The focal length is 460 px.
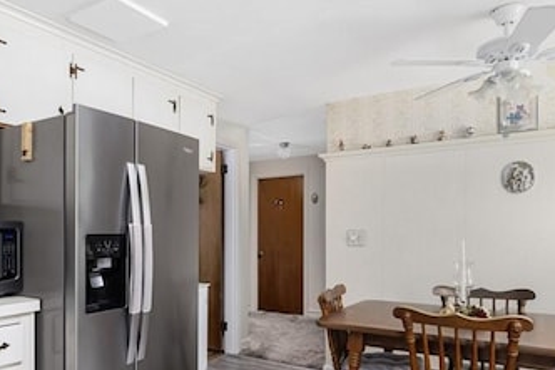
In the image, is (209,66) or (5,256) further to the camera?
(209,66)

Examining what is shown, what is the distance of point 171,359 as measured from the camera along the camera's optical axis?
231 cm

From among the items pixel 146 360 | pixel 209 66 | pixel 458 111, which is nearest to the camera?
pixel 146 360

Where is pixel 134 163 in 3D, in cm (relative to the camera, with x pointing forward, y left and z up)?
(213, 69, 10)

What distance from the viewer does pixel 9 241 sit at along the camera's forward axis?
1911 millimetres

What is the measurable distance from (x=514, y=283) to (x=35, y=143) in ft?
11.6

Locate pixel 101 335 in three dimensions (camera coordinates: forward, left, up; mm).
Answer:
(1889, 789, -669)

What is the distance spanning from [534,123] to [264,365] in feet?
9.85

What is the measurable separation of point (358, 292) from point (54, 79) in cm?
312

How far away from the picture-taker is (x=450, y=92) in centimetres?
418

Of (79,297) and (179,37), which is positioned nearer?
(79,297)

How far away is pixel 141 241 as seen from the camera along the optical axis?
6.79 feet

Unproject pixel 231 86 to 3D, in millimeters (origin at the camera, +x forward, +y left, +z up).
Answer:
(3900, 412, 783)

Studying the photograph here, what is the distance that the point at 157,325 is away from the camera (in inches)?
87.8

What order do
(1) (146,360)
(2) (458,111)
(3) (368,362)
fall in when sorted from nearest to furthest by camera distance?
(1) (146,360), (3) (368,362), (2) (458,111)

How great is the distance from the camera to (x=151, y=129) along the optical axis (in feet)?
7.46

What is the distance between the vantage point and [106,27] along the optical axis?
2.64 meters

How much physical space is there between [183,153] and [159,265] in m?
0.62

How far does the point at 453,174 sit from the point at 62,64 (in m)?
3.08

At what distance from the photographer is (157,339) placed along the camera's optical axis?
7.31 ft

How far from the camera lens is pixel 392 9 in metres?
2.75

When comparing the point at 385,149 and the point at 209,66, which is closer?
the point at 209,66

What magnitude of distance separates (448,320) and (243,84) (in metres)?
2.48
